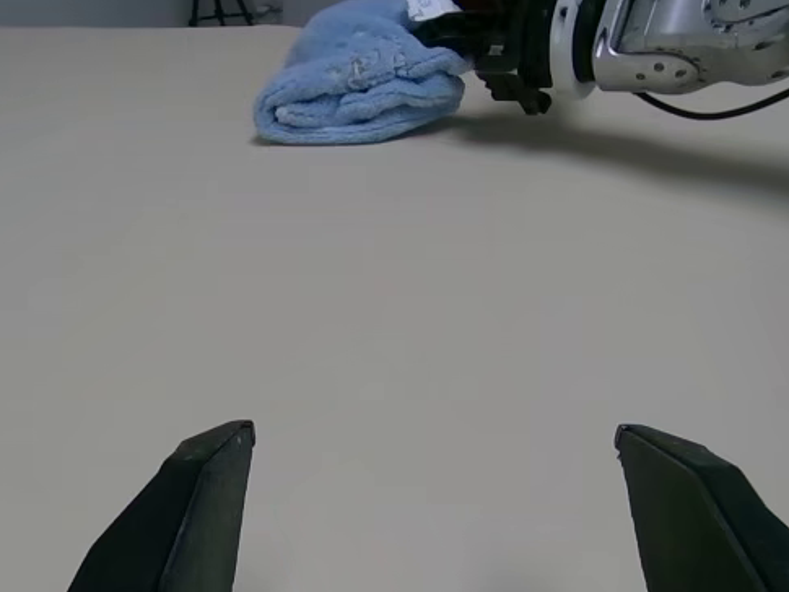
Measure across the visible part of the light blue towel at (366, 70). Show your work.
Physical size: about 12.7 cm
Edges: (254, 111), (430, 47)
Size in the image = sqrt((430 - 254)^2 + (111 - 47)^2) = 187 px
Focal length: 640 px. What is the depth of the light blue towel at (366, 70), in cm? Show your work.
Distance from the camera = focal length * physical size / size in the image = 640 * 12.7 / 187 = 43.5 cm
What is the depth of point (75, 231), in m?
0.363
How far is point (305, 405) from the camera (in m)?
0.245
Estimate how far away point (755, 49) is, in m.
0.323
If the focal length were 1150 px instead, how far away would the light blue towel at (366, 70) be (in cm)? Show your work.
Distance from the camera = focal length * physical size / size in the image = 1150 * 12.7 / 187 = 78.1 cm
